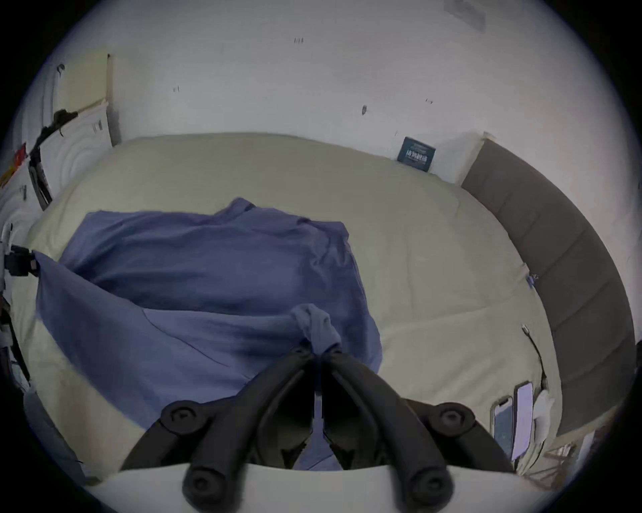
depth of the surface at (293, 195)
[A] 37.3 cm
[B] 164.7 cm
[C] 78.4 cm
[A] 37.3 cm

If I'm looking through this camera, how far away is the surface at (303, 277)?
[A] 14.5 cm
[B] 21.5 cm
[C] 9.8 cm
[B] 21.5 cm

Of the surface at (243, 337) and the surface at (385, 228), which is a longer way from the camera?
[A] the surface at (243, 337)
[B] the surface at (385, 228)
[B] the surface at (385, 228)

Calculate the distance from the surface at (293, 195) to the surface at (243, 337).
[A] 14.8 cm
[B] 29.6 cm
[B] 29.6 cm

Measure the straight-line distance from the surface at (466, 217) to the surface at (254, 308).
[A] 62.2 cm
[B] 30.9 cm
[A] 62.2 cm

